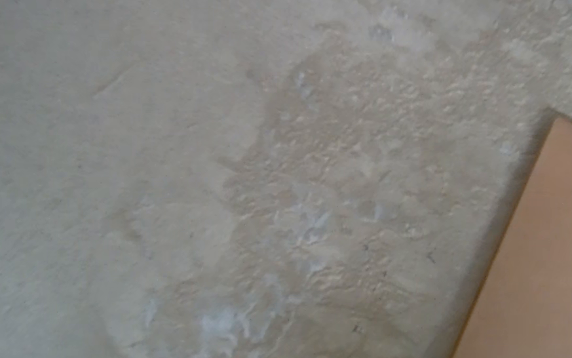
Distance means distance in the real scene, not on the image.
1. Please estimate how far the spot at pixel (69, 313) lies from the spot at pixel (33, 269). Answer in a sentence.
The spot at pixel (33, 269) lies at a distance from the spot at pixel (69, 313) of about 0.5 inches.
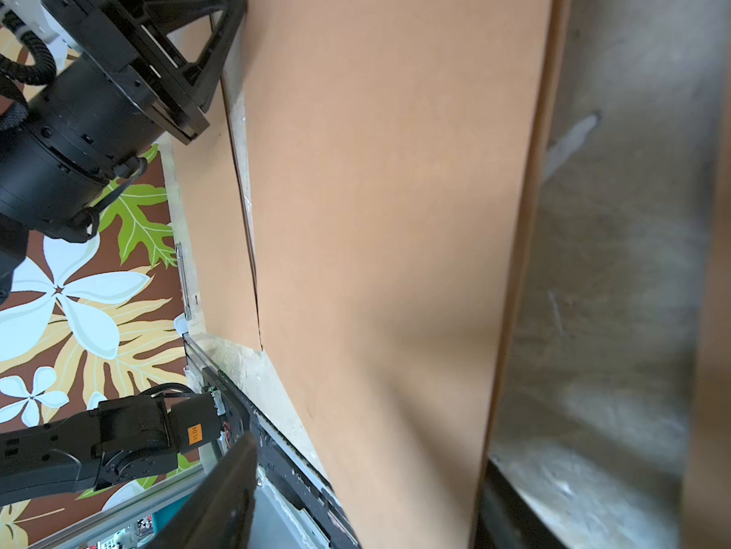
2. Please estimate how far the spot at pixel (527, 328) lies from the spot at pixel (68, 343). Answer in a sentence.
The spot at pixel (68, 343) lies at a distance from the spot at pixel (527, 328) of about 30.0 inches.
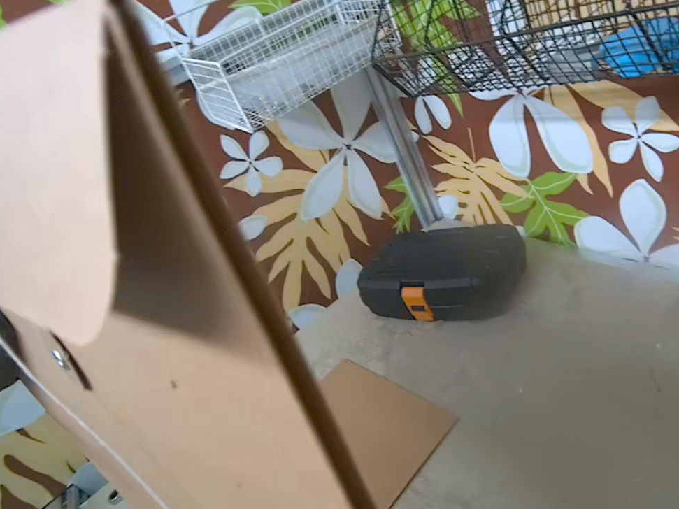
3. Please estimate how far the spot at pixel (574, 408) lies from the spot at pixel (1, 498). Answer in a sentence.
The spot at pixel (1, 498) lies at a distance from the spot at pixel (574, 408) of about 31.1 inches.
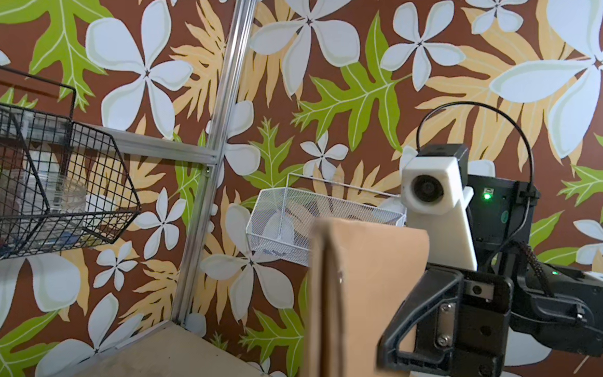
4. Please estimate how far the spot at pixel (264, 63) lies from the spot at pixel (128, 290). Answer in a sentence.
The spot at pixel (128, 290) lies at a distance from the spot at pixel (264, 63) of about 20.5 inches.
